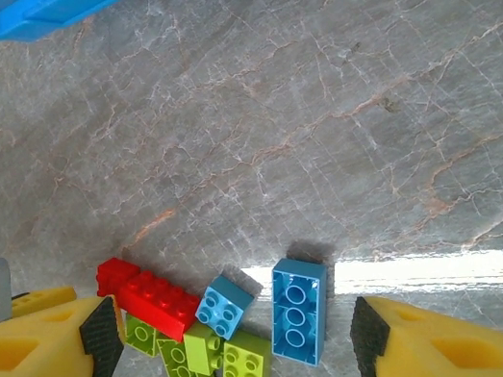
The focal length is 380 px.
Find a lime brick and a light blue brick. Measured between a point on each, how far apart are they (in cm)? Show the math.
Lime brick: at (245, 352), depth ≈ 27.2 cm
Light blue brick: at (299, 281), depth ≈ 24.2 cm
Offset across the image ≈ 7.0 cm
Depth offset = 27.2 - 24.2 = 3.0 cm
Distance = √(offset across the image² + depth offset²) = √(7.0² + 3.0²) = 7.6 cm
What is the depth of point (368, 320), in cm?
8.3
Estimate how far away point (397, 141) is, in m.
0.21
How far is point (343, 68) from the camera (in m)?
0.22
